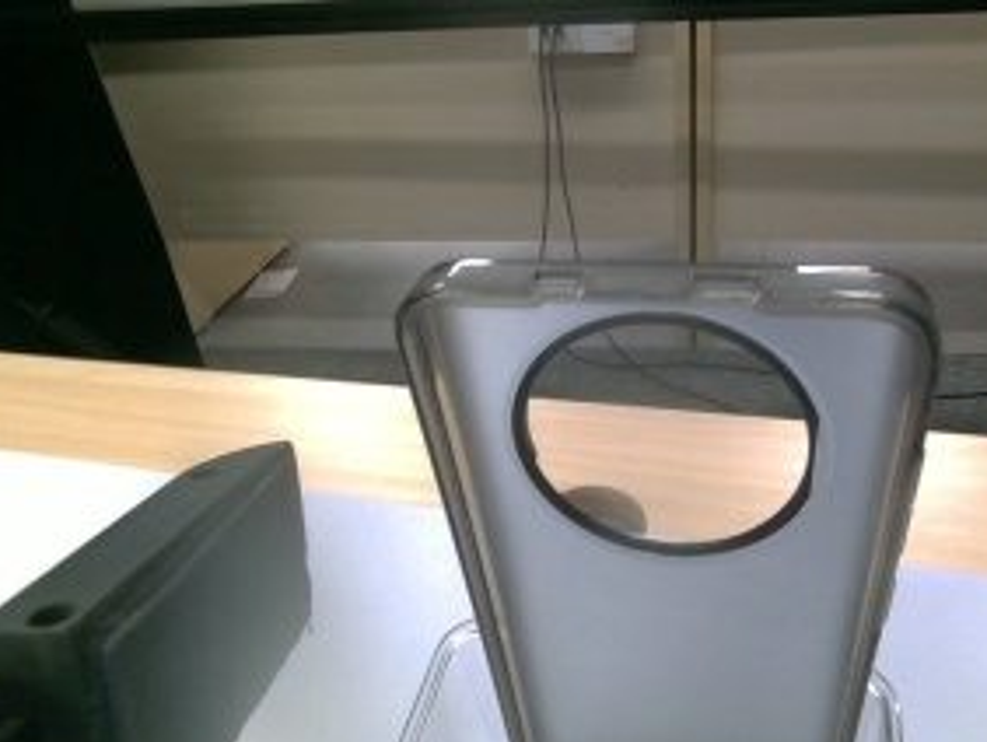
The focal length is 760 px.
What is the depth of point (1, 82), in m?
1.055
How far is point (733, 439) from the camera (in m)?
0.359
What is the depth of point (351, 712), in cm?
24.1
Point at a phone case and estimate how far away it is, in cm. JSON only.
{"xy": [684, 652], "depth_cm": 16.2}
